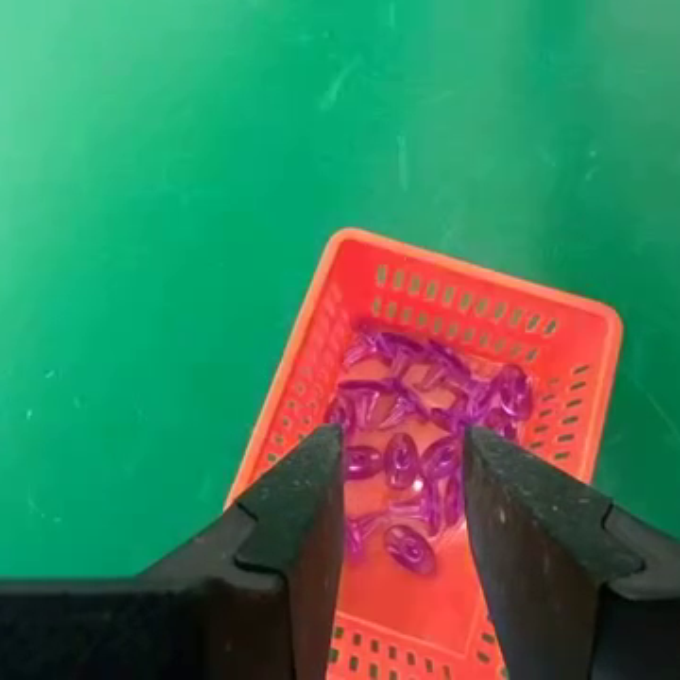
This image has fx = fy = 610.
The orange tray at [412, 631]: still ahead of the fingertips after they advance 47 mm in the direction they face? Yes
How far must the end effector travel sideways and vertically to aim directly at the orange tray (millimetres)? The move is 15 mm right and 134 mm down.
